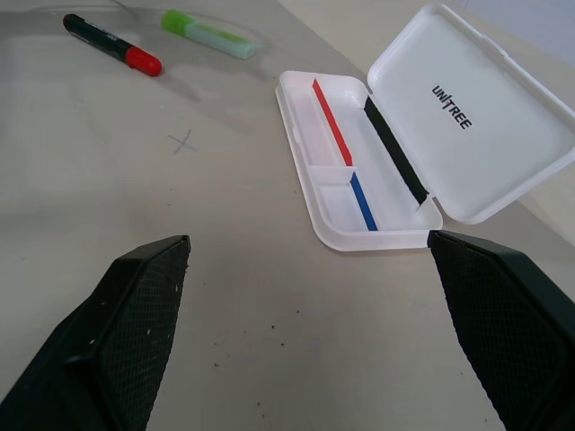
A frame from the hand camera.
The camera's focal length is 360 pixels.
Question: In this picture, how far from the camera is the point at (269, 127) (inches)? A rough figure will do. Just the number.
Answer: 12

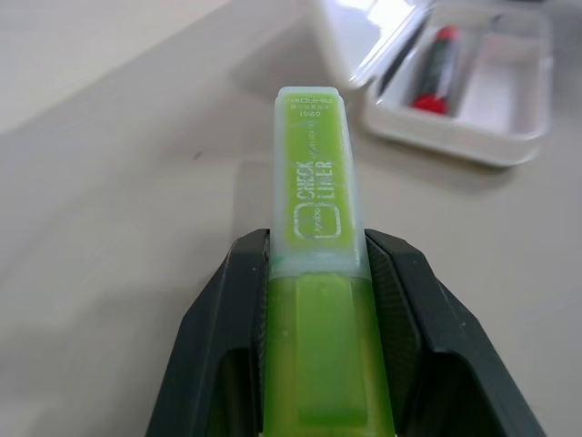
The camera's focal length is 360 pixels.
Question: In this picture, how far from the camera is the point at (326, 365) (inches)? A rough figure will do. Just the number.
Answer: 3

